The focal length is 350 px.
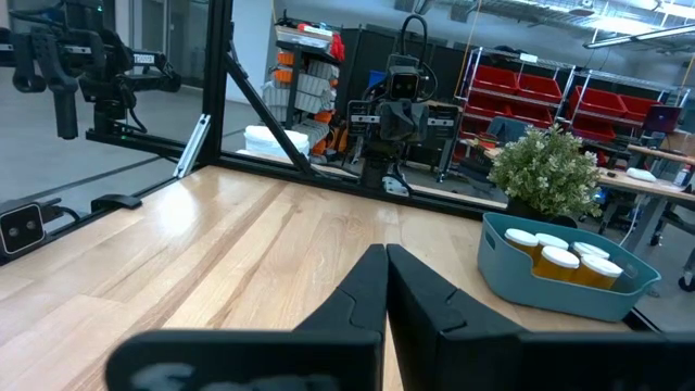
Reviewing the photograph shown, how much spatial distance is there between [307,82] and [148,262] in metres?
2.553

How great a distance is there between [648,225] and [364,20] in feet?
11.264

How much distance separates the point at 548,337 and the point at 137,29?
16.828 feet

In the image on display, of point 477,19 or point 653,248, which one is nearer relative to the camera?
point 653,248

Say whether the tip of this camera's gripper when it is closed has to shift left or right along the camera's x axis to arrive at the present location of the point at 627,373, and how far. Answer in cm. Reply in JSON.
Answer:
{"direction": "right", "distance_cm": 1.8}

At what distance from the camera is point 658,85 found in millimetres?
3852

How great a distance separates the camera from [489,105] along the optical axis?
360.0 cm

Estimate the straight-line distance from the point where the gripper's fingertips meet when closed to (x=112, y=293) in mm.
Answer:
341

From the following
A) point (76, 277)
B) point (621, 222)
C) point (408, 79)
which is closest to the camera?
point (76, 277)

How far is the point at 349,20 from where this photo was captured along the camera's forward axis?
4017 mm

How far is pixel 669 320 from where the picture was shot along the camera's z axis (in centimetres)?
217.8

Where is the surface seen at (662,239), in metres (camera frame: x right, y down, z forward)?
(3.270, 0.439, 3.616)

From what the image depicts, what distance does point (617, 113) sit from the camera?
3592 mm

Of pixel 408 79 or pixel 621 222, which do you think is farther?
pixel 621 222

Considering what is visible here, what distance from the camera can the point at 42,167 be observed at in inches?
77.39

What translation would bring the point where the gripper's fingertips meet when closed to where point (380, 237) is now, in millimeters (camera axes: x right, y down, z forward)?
(43, 48, 475)

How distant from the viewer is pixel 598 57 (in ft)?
13.259

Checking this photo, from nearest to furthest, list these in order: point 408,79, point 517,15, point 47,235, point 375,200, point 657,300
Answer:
point 47,235 → point 408,79 → point 375,200 → point 657,300 → point 517,15

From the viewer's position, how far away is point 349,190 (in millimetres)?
758

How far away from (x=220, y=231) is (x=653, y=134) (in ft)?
14.525

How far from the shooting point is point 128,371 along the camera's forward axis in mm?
36

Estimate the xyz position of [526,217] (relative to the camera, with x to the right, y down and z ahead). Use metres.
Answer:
(0.307, 0.035, 0.605)

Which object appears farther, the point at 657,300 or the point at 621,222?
the point at 621,222

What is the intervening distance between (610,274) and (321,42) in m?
2.549

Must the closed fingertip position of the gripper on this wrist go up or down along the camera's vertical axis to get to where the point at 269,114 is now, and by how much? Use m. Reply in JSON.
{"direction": "up", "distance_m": 0.191}

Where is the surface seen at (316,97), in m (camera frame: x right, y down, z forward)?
(-0.252, -0.792, 2.781)

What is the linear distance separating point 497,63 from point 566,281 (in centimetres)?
392.0
